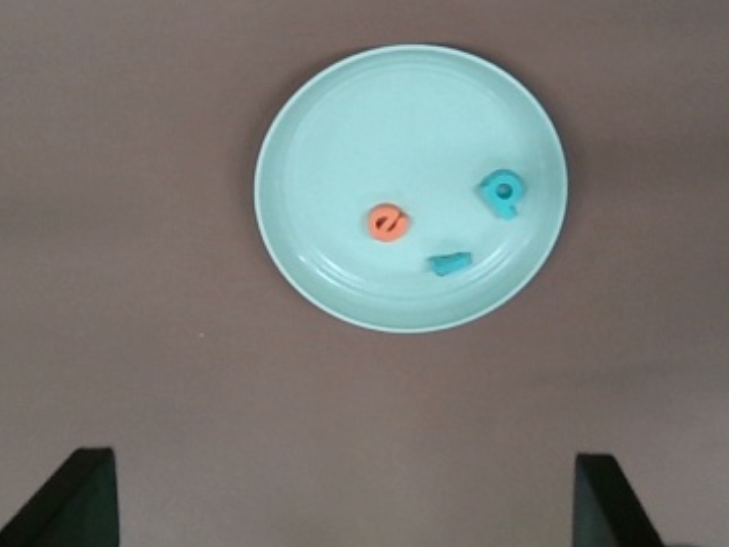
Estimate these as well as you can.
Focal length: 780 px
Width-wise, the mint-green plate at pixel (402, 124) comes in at 0.20 meters.
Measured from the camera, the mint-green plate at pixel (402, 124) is 0.50 meters away.
